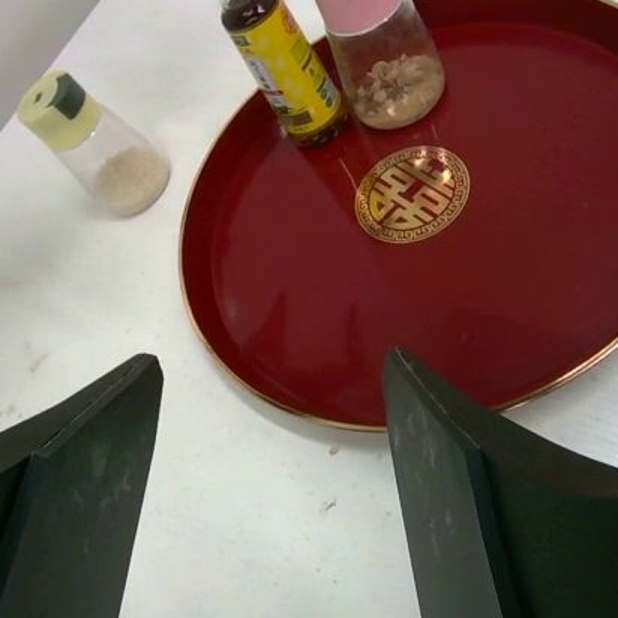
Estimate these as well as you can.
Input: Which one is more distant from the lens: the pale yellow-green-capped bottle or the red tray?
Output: The pale yellow-green-capped bottle, by depth.
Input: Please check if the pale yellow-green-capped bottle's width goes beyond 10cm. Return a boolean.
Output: false
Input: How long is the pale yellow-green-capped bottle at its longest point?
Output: Roughly 11.7cm at its longest.
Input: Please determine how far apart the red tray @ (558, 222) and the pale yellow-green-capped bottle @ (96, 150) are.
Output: Roughly 30.7cm.
